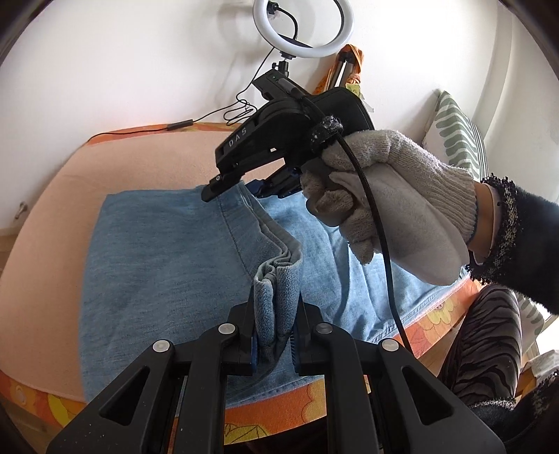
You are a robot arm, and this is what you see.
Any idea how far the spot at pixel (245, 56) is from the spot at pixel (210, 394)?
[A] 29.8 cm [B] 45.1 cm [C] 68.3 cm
[C] 68.3 cm
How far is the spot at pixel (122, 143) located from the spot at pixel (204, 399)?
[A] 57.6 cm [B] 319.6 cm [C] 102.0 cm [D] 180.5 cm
[A] 57.6 cm
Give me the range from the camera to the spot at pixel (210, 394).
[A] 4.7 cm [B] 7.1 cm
[A] 4.7 cm
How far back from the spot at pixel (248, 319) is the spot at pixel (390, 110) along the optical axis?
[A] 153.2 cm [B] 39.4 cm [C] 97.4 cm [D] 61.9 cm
[D] 61.9 cm
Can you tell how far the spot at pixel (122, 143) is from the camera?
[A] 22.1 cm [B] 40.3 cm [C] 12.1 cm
[B] 40.3 cm
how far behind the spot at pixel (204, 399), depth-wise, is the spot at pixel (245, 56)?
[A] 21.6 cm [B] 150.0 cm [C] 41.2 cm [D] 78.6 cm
[C] 41.2 cm
